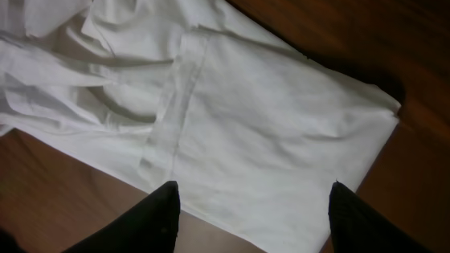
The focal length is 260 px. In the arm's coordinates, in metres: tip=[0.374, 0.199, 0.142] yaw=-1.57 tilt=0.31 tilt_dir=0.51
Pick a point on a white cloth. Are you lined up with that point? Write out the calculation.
White cloth: at (170, 95)
Where the gripper would land: (280, 120)
Offset right in the image ≈ -0.108 m
Offset up in the image ≈ 0.021 m
Image right, in the arm's axes = (cos(yaw), sin(yaw)) = (cos(-1.57), sin(-1.57)) = (0.001, -1.000)
Image up, in the arm's axes = (-sin(yaw), cos(yaw)) = (1.000, 0.001)
Move = offset right · image right + offset up · image up = -0.108 · (0.001, -1.000) + 0.021 · (1.000, 0.001) = (0.021, 0.108) m
Target = tip + move = (0.374, 0.199) + (0.021, 0.108) = (0.395, 0.307) m
Distance to move = √(0.021² + 0.108²) = 0.110 m
Lined up (within 0.02 m)? 0.110 ≥ 0.02, so no
